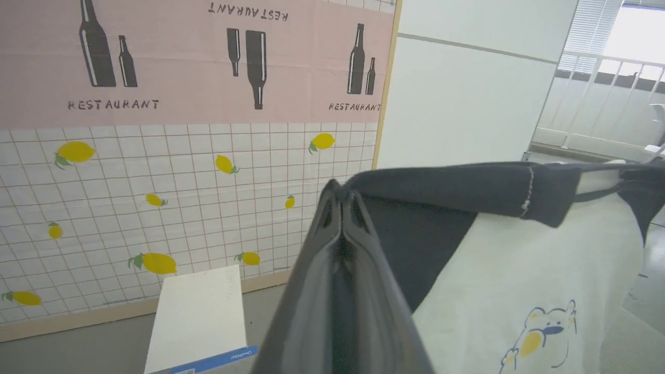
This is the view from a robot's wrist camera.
> Of the wall screen seen at <156, 182> and the surface at <303, 227>, which has the smaller depth?
Pretty sure it's the wall screen seen at <156, 182>.
> From the camera's point of view, is the surface at <45, 145> or the white box seen at <200, 316> farther away?
The white box seen at <200, 316> is the more distant one.
> If I'm looking through this camera, how far away is the surface at <172, 102>, in millimeters?
The depth is 583 mm.
> distance camera the surface at <140, 112>
[millimeters]
Approximately 566 mm.
> Can you tell how far the surface at <53, 116> is from the camera, in millimeters?
About 506 mm.
> Can you tell how far the surface at <110, 259> is from the camera, in millimeters?
676 mm from the camera.
> From this vantage point, how far off is the surface at <357, 85>, in millimeters?
Roughly 740 mm from the viewpoint.
